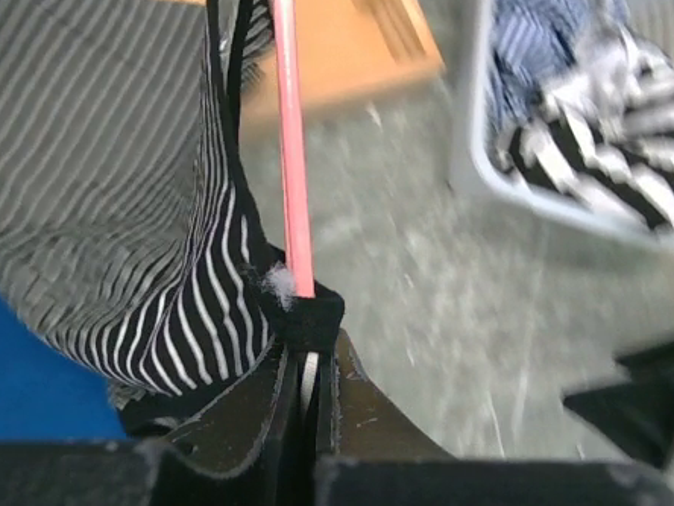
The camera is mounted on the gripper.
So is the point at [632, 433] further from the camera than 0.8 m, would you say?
no
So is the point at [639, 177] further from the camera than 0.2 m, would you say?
yes
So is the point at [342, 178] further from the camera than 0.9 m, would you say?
no
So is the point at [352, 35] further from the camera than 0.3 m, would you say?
yes
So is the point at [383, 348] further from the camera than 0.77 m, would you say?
no
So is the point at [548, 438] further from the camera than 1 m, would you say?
no
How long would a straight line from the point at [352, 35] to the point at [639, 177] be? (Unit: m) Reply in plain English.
Best guess: 0.291 m.
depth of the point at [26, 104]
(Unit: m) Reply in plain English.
0.414 m.
